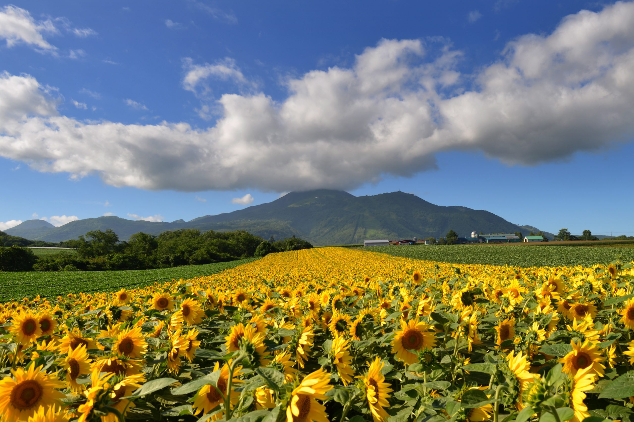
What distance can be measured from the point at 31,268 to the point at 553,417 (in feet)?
238

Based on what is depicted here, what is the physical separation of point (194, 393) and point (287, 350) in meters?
0.64

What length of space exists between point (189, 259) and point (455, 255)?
55589mm

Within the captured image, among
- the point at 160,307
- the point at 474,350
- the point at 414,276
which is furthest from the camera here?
the point at 414,276

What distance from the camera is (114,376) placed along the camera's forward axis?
1.41 m

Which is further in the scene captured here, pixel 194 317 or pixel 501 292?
pixel 501 292

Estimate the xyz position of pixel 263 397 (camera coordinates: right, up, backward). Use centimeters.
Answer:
(-24, -83, -131)

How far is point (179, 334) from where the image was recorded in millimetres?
2230

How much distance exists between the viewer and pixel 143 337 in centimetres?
215

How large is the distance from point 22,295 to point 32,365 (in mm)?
27375

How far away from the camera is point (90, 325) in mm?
3160

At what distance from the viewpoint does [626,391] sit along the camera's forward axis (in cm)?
131

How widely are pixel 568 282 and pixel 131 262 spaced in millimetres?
68216

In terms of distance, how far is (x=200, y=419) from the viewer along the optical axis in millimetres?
1224

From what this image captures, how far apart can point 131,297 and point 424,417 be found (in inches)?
202

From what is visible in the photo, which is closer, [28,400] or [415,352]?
[28,400]

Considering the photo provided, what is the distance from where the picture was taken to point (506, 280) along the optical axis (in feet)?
15.5

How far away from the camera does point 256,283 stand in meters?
7.25

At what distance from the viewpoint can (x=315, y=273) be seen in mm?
11141

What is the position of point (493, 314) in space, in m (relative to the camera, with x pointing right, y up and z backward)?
(1.78, -1.04, -2.98)

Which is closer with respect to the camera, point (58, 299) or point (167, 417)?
point (167, 417)

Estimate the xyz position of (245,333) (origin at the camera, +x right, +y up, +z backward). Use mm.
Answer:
(-391, -673, -1628)

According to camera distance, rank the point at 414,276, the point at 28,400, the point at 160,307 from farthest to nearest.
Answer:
the point at 414,276, the point at 160,307, the point at 28,400
